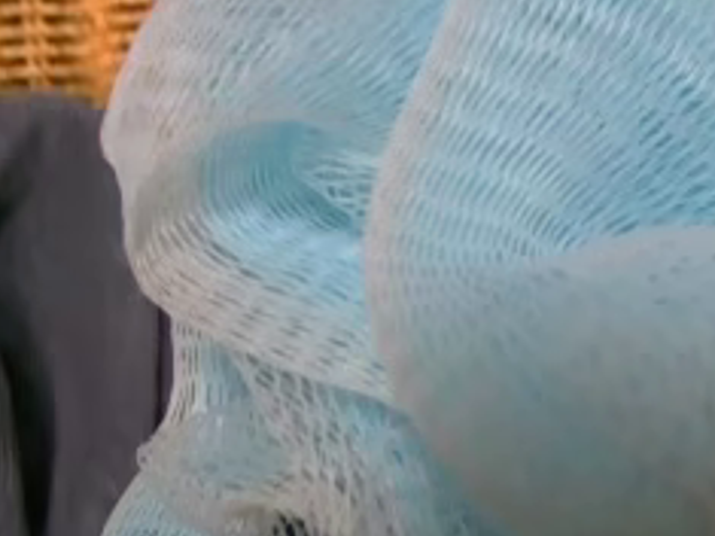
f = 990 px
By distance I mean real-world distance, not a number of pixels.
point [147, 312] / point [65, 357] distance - 2 cm
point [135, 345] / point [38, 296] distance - 2 cm
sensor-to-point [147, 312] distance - 22 cm
